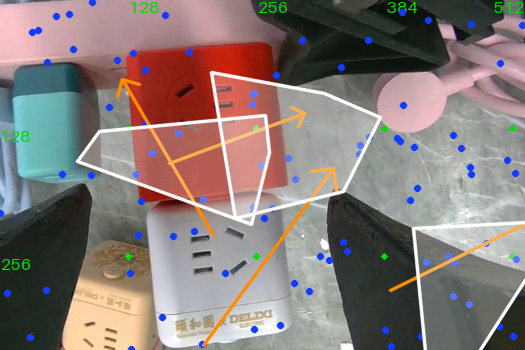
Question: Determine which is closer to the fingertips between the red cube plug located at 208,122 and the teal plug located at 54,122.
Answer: For the red cube plug located at 208,122 versus the teal plug located at 54,122, the item nearer the tool tip is the red cube plug.

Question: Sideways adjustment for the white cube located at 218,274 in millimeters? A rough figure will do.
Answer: The lateral shift required before the jaws line up with the white cube located at 218,274 is 4mm to the right.

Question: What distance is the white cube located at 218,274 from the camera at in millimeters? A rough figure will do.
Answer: The depth of the white cube located at 218,274 is 159mm.

